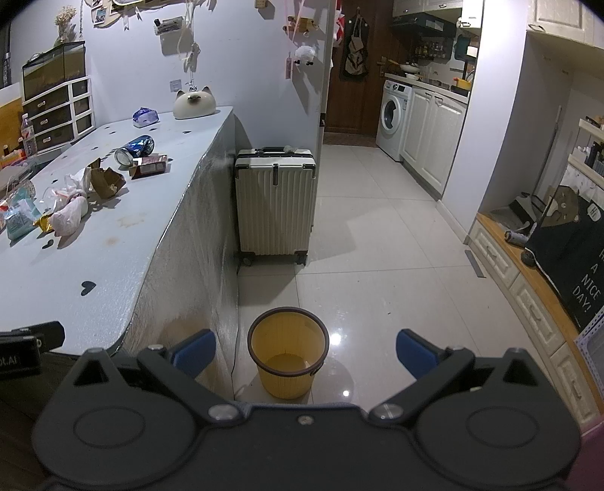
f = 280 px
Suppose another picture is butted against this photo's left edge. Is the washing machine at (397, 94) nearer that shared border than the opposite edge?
No.
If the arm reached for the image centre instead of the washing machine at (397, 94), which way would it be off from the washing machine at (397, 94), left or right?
Left.
